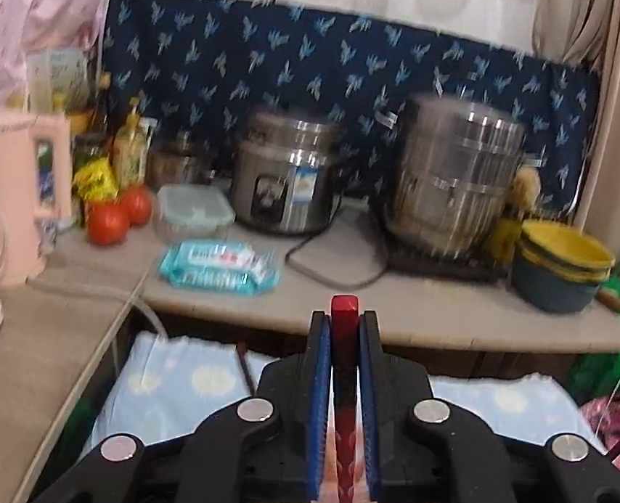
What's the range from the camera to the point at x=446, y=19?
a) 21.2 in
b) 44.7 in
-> b) 44.7 in
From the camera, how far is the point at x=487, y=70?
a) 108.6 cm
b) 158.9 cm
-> a) 108.6 cm
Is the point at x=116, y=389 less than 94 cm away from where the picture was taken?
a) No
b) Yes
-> b) Yes
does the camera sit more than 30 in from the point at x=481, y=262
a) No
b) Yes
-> b) Yes
